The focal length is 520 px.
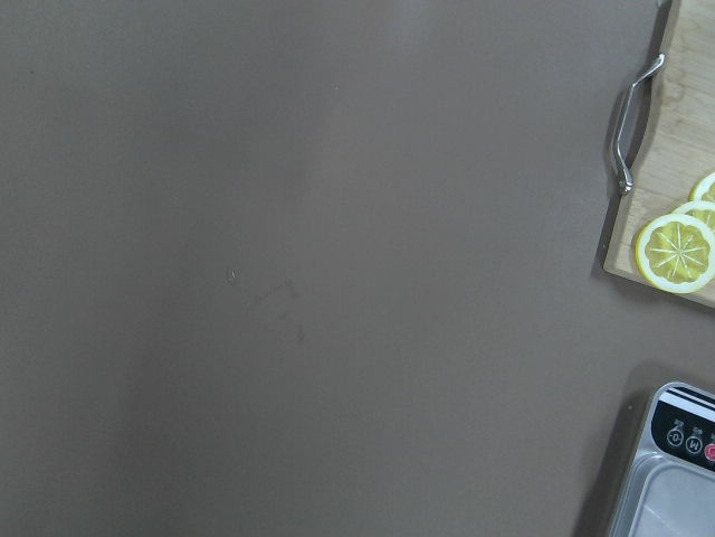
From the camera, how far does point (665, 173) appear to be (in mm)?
389

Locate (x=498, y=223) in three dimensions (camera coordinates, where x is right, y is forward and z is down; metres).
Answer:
(0.107, 0.395, -0.037)

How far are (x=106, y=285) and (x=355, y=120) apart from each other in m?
0.22

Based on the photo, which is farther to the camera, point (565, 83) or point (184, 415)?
point (565, 83)

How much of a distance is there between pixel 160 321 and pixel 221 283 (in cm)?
5.1

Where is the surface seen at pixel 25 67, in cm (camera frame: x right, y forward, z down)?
(-24.9, 38.7, -15.3)

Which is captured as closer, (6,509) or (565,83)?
(6,509)

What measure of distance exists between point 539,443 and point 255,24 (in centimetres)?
38.1

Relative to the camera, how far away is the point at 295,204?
1.273ft

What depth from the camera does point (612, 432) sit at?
38.4 cm

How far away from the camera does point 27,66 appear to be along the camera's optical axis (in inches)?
15.25

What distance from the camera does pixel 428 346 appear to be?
1.256 feet

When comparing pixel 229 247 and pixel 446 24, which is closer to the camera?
pixel 229 247

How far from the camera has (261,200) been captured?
0.39m

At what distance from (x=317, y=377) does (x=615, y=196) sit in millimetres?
266

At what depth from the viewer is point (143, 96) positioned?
390mm

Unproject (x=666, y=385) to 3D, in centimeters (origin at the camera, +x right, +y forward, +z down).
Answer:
(21.9, 36.9, 8.1)

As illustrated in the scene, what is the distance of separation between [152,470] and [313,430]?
115 mm

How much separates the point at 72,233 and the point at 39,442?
0.15 meters

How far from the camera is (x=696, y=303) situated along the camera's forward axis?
0.40 metres

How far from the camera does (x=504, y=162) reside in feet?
1.31
